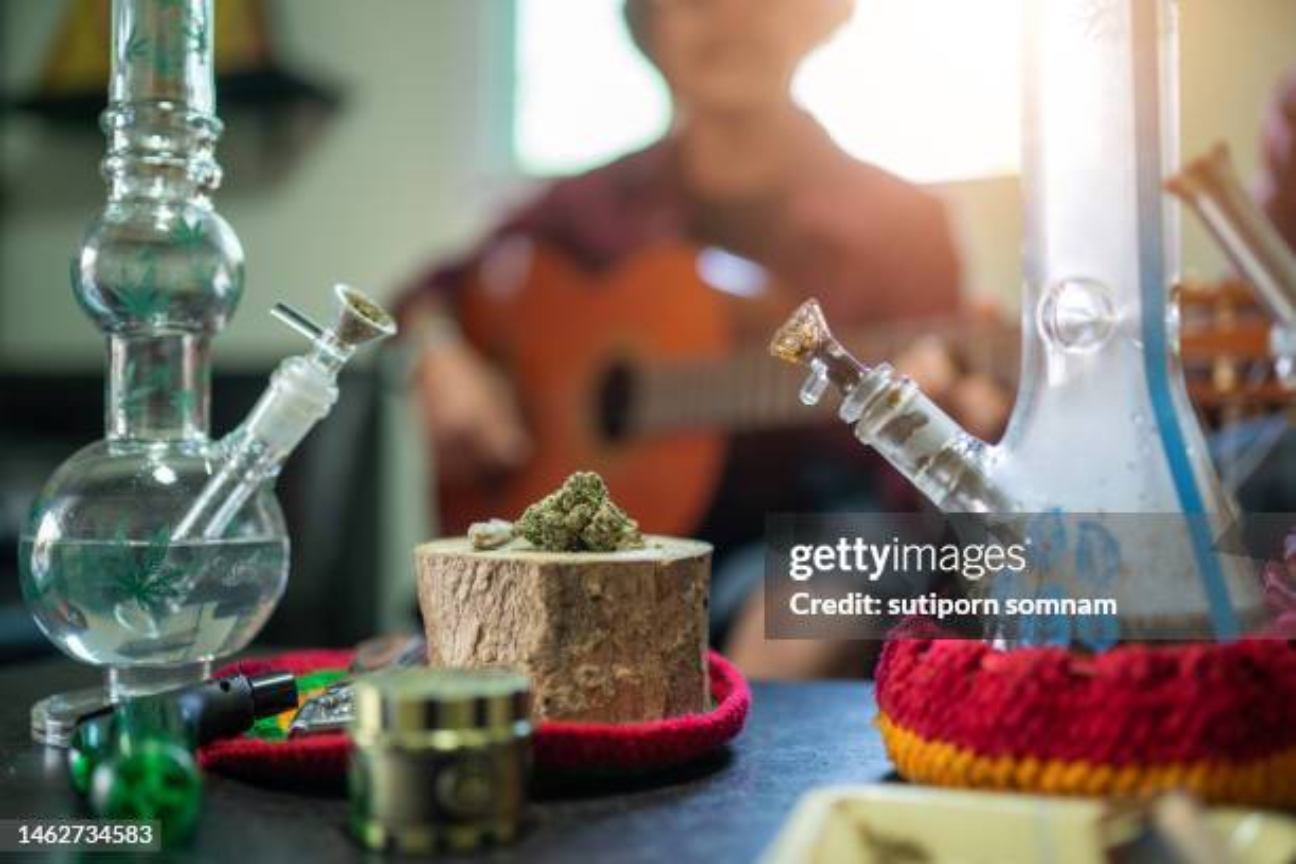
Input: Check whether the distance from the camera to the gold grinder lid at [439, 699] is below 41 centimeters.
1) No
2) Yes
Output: 1
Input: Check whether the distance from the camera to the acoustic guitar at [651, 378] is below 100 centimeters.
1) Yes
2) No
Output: 2
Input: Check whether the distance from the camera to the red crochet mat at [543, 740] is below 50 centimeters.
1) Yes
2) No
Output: 2
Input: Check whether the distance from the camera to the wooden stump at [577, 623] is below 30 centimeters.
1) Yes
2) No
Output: 2
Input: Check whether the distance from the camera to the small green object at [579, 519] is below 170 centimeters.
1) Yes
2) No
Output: 1
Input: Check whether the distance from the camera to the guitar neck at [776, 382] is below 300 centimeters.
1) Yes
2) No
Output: 1
